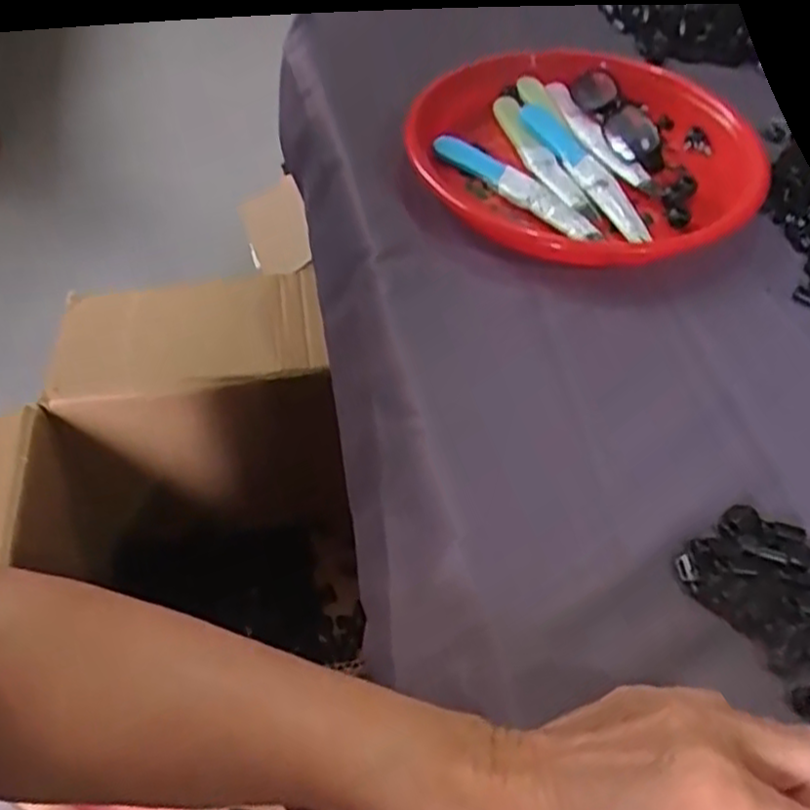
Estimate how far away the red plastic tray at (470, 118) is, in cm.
56.6
